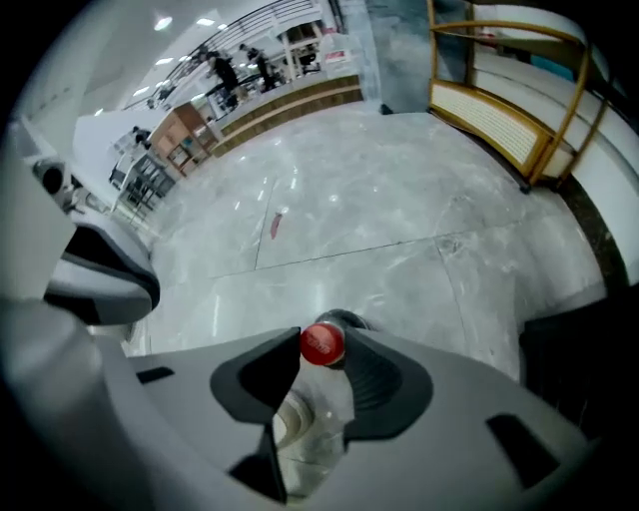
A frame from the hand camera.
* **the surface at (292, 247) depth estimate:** 35.9 centimeters
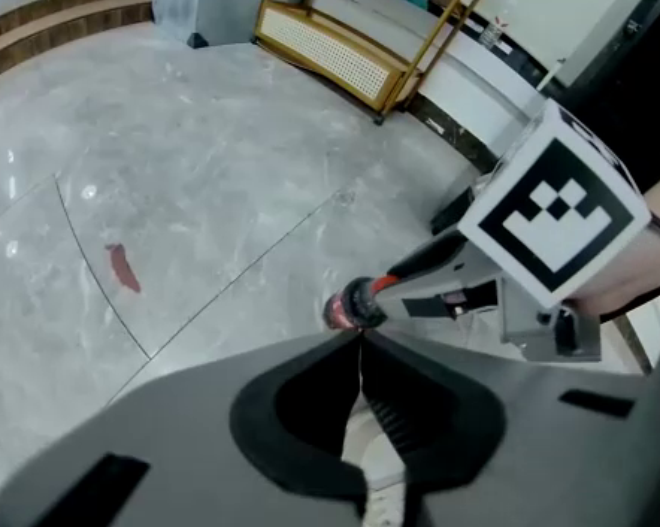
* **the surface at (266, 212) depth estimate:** 39.9 centimeters
